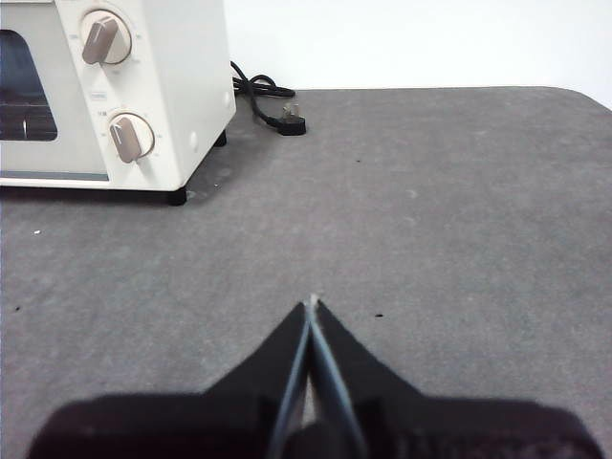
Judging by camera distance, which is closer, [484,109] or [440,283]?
[440,283]

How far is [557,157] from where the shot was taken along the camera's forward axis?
499mm

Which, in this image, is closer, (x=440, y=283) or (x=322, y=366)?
(x=322, y=366)

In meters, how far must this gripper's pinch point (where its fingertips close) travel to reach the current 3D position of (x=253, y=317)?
0.165

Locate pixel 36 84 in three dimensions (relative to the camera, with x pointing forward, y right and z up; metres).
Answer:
(0.337, -0.216, 0.112)

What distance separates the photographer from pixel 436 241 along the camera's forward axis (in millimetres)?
362

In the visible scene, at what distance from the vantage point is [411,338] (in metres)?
0.275

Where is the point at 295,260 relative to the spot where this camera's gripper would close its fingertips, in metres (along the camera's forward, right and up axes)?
(0.208, -0.015, 0.000)

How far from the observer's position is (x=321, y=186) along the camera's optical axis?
0.444m

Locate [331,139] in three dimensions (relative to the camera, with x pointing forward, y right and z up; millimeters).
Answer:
(551, 23, 114)

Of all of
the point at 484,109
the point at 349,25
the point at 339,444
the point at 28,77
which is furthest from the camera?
the point at 349,25

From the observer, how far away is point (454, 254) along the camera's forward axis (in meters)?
0.347

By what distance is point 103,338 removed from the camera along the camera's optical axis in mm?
276

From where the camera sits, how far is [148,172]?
0.370 m

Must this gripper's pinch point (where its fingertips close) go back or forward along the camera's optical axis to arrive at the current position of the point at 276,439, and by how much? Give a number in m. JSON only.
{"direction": "back", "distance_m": 0.058}

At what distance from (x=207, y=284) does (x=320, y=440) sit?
0.219m

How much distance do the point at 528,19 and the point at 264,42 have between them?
1.354ft

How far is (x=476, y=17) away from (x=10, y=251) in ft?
2.252

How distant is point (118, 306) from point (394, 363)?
0.190 m

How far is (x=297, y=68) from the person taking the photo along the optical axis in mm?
722

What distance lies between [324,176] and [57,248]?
257 millimetres

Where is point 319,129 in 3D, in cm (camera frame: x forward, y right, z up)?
(58.1, 0.8, 13.3)

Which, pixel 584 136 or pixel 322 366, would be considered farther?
pixel 584 136

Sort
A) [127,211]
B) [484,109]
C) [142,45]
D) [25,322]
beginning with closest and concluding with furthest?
[25,322] → [142,45] → [127,211] → [484,109]

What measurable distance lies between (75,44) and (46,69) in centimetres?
3.5

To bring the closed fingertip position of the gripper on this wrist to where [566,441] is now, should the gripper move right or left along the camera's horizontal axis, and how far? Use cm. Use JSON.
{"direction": "right", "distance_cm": 3.1}

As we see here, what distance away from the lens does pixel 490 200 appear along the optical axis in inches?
16.44
